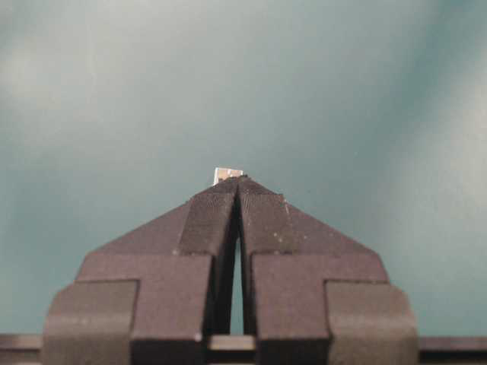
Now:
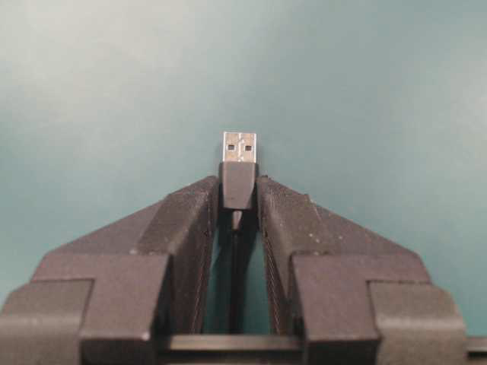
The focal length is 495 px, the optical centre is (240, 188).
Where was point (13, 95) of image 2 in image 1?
[133, 164]
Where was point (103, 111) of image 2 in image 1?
[203, 186]
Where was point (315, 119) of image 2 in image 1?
[371, 215]
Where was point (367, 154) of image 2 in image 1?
[412, 248]
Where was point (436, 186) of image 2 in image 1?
[466, 281]
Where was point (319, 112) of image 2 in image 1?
[375, 209]
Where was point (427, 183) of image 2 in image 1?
[459, 278]
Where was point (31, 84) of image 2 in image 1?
[148, 157]
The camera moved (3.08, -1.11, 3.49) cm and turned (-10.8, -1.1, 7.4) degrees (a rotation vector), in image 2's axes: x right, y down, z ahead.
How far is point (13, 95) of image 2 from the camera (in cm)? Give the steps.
Match in image 1: (133, 164)
Lens distortion: small
Corrected for the turn = (133, 164) rotated by (10.8, 1.1, -7.4) degrees = (132, 83)
Shift in x = 132 − 13 = 119 px
Pixels from centre = 132 − 240 = -108 px
Depth = (focal length × move right − pixels from centre × move ahead) ÷ shift = (495 × 3.08 − (-108) × 3.49) ÷ 119 = (1524.6 − (-376.92)) ÷ 119 = 1901.52 ÷ 119 = 16.0 cm
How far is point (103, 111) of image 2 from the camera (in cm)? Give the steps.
Match in image 1: (203, 186)
Lens distortion: small
Corrected for the turn = (203, 186) rotated by (10.8, 1.1, -7.4) degrees = (206, 96)
Shift in x = 206 − 103 = 103 px
Pixels from centre = 206 − 240 = -34 px
Depth = (focal length × move right − pixels from centre × move ahead) ÷ shift = (495 × 3.08 − (-34) × 3.49) ÷ 103 = (1524.6 − (-118.66)) ÷ 103 = 1643.26 ÷ 103 = 16.0 cm
